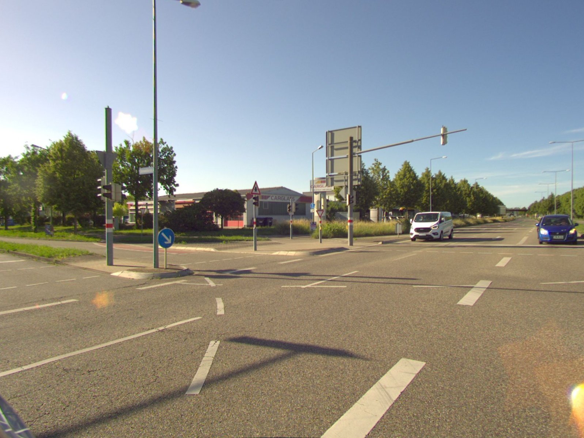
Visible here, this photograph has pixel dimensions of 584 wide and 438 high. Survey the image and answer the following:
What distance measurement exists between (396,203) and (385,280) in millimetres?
40927

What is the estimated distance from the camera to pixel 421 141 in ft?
62.8

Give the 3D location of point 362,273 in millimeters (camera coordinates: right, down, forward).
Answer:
(2009, 1521, 10444)

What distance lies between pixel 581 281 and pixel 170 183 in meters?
40.1

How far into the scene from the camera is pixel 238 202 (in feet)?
129

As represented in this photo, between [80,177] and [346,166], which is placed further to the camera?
[80,177]

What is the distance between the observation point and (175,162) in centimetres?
4329

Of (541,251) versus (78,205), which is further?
(78,205)

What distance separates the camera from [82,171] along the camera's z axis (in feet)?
109

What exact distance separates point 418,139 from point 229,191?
24726mm

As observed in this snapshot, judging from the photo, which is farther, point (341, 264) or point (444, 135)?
point (444, 135)

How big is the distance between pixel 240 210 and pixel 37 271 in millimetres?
27327

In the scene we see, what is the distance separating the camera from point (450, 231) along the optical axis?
26.3 metres

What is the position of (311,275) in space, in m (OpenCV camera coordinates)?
(0.55, 1.56, 10.46)

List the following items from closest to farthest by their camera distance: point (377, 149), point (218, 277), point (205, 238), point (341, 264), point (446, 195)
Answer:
point (218, 277) → point (341, 264) → point (377, 149) → point (205, 238) → point (446, 195)

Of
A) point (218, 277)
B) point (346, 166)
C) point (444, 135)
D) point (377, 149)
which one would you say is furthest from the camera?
point (346, 166)

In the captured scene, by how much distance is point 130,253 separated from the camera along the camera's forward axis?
1954 cm

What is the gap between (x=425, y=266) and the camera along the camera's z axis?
1160cm

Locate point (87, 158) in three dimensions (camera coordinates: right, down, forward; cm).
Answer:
(-1957, -557, 3429)

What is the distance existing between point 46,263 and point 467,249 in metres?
18.7

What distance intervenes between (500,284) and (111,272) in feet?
35.9

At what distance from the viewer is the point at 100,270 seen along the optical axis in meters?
12.0

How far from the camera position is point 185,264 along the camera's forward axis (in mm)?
13759
